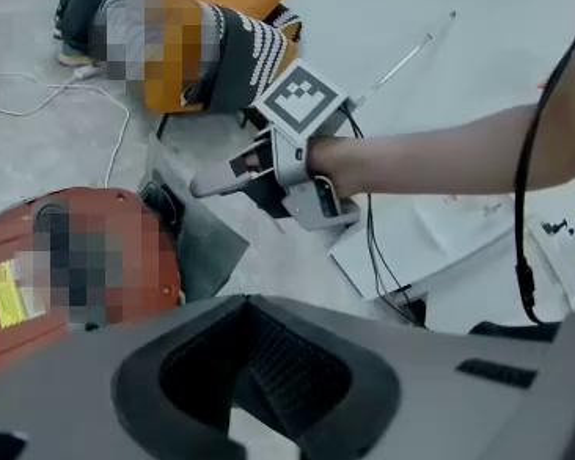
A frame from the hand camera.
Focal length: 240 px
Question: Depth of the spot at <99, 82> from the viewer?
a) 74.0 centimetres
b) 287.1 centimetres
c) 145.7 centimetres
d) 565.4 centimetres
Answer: a)

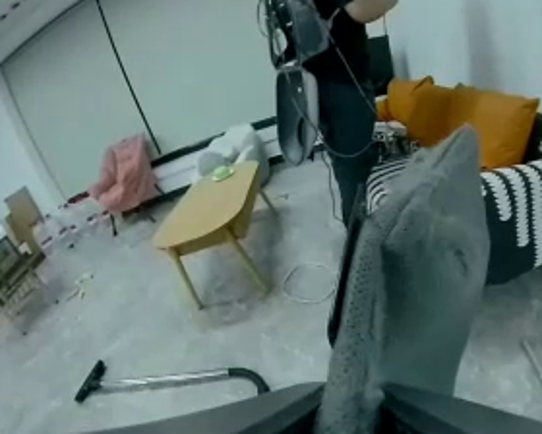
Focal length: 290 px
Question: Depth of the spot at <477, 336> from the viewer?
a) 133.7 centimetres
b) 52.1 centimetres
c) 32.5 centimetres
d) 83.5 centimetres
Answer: d)

